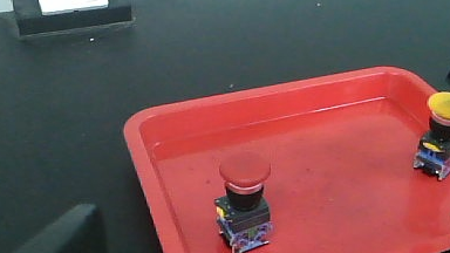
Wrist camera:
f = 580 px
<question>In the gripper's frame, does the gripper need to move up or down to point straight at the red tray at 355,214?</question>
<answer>down</answer>
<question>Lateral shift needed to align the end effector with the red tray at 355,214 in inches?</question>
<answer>2.6 inches right</answer>
